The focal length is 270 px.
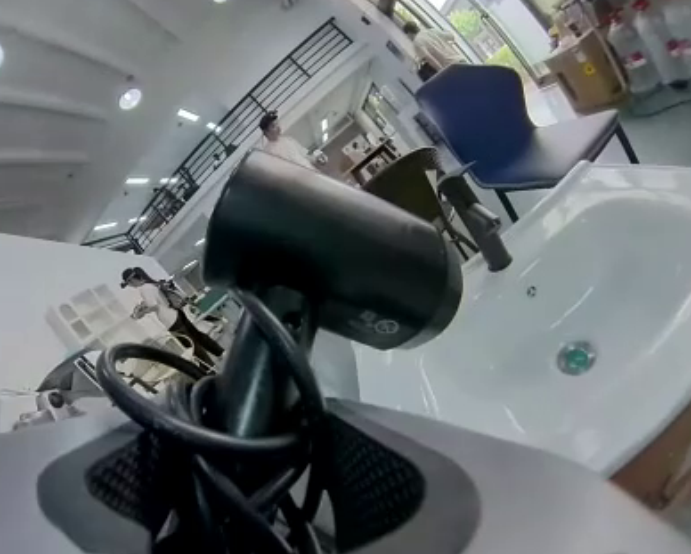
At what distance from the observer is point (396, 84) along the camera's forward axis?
5218 mm

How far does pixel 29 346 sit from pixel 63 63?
16.299ft

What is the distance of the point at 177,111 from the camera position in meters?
4.772

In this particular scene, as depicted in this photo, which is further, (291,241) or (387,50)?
(387,50)

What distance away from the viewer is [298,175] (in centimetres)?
11.7

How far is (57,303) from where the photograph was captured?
6.702ft

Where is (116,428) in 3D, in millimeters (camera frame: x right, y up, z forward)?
(-67, -50, 57)

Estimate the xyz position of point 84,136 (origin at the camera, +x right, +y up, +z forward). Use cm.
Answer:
(-555.4, 326.7, 369.3)

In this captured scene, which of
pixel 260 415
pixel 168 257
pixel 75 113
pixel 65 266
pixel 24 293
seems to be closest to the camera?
pixel 260 415

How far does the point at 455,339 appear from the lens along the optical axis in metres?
0.419

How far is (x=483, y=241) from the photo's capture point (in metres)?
0.446

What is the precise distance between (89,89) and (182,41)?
2.258 m

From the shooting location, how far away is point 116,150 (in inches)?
181.26

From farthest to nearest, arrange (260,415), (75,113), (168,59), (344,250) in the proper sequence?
(168,59) → (75,113) → (344,250) → (260,415)

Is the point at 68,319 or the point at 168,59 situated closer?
the point at 68,319

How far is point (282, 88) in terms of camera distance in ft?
16.635

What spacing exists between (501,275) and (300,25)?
677.6cm

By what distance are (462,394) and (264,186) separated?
0.350 m

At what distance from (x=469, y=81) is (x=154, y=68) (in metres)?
6.491

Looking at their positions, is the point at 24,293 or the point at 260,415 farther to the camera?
the point at 24,293

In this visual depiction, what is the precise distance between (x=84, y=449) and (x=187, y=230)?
6821mm

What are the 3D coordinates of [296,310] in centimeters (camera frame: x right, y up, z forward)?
(-2.1, -1.5, 11.5)

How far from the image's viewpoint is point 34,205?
354.2 cm
